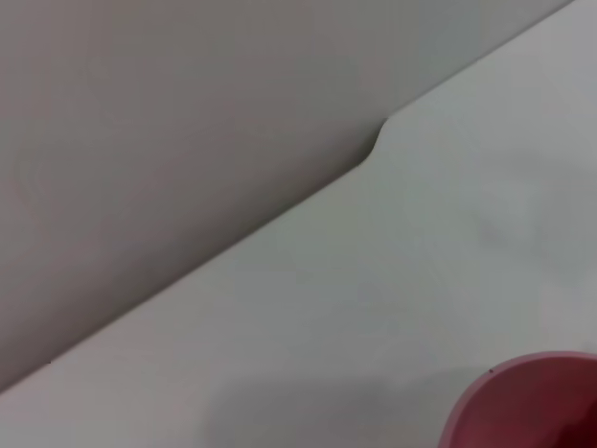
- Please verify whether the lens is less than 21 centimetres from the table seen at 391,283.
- no
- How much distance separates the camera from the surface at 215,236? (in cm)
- 39.9 centimetres
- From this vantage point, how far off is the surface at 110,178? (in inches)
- 12.4 inches
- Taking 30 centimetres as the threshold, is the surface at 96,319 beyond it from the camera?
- yes
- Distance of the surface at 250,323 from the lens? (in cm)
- 34.1 centimetres
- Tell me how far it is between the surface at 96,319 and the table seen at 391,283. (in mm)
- 189 millimetres
